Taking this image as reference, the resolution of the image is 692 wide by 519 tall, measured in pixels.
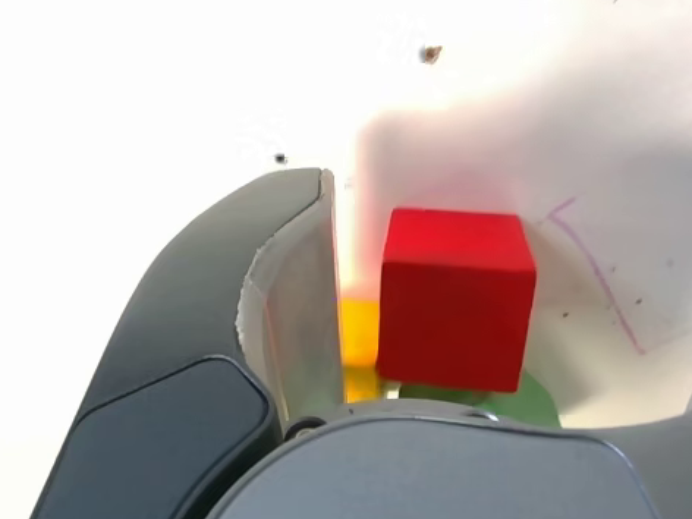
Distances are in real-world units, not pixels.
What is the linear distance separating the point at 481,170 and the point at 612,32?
52 millimetres

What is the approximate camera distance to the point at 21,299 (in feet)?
0.766

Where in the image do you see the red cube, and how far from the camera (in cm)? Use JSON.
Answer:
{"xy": [456, 296], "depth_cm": 15.6}

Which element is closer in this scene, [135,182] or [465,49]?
[465,49]

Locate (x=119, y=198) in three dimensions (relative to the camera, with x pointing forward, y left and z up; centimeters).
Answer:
(20.4, 8.2, 2.2)

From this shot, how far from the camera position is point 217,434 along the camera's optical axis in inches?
2.60

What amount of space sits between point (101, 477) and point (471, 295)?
0.111 meters

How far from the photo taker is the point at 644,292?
188 mm

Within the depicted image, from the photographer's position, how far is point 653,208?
0.175 m

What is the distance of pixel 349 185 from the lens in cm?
18.8

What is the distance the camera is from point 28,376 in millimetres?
253

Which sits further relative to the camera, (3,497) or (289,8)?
(3,497)

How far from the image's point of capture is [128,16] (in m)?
0.174

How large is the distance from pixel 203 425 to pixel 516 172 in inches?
5.43

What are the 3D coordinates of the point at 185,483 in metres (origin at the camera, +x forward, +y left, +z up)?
(0.062, 0.017, -0.024)

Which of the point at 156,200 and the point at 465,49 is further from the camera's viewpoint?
the point at 156,200

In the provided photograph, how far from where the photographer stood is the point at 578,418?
214 millimetres

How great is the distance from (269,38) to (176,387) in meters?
0.130

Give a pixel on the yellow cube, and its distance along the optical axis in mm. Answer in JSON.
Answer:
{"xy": [358, 333], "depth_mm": 197}
